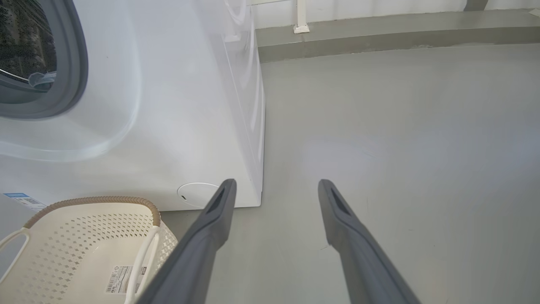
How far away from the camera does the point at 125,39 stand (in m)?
0.209

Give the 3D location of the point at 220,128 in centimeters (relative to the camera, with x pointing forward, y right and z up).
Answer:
(29.1, -7.1, 3.3)

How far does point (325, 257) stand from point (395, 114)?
19.01 inches

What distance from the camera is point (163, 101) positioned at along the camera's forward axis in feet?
0.833

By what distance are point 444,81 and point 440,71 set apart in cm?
6.4

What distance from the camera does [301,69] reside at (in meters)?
0.863

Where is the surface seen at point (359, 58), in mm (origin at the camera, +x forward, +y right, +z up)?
(863, 373, 397)

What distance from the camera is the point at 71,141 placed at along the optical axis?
1.088ft

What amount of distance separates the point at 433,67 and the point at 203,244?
1.011m

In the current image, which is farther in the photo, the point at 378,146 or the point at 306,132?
the point at 306,132

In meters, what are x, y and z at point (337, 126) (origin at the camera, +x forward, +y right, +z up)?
(0.628, 0.202, 0.081)

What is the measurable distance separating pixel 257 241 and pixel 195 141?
257 millimetres

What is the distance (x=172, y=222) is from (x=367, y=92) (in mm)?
720

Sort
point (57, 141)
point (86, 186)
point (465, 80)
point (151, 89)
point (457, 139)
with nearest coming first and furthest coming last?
point (151, 89), point (57, 141), point (86, 186), point (457, 139), point (465, 80)

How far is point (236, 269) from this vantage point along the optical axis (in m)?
0.409

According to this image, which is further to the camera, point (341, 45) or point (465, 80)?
point (341, 45)

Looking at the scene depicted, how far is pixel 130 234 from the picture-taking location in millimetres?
464

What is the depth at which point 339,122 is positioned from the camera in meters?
0.634

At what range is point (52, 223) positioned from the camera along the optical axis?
15.41 inches

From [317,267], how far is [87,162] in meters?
0.457

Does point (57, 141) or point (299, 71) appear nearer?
point (57, 141)

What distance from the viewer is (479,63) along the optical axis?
0.756 m

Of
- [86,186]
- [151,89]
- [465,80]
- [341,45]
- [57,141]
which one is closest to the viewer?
[151,89]
